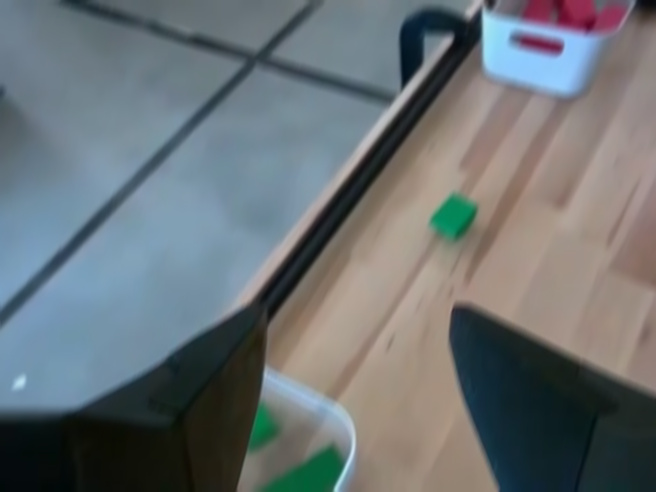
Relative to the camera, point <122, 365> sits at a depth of fifty-six inches.
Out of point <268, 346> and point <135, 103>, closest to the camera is point <268, 346>.
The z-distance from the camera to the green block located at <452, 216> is seventeen inches.
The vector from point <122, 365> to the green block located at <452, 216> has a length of fifty-three inches.
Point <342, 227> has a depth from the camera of eighteen inches.
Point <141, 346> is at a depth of fifty-seven inches.
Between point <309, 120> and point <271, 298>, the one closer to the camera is point <271, 298>.
